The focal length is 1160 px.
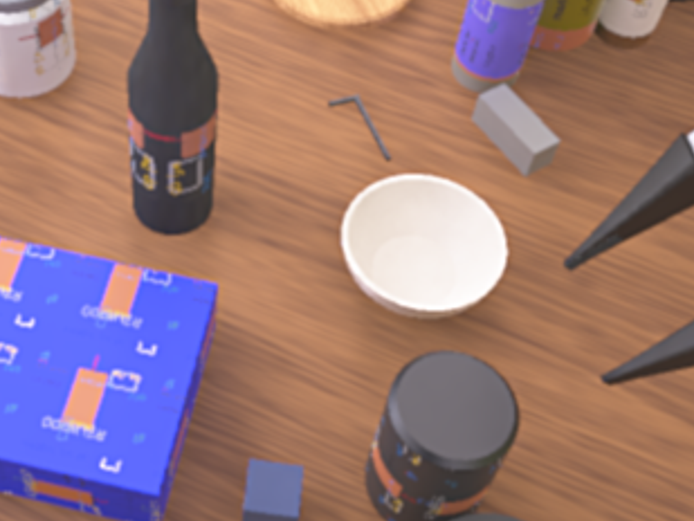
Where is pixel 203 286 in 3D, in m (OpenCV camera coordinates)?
(-0.094, 0.017, 0.753)

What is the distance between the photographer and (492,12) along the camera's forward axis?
88.1 cm

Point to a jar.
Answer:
(14, 14)

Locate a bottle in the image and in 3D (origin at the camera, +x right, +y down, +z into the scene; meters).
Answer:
[171,104], at (-0.110, -0.098, 0.721)

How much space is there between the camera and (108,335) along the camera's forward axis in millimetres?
724

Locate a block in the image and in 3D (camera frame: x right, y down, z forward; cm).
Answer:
[272,497], at (-4.5, 14.2, 70.2)

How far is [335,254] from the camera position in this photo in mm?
846

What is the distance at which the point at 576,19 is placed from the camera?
95.1cm

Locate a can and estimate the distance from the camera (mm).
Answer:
(439, 441), 651 mm

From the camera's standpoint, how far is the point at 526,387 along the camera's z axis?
80.5 centimetres

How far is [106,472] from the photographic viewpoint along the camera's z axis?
67.4 centimetres

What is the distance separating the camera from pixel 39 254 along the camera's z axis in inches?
29.53

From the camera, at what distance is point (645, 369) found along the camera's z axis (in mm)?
583
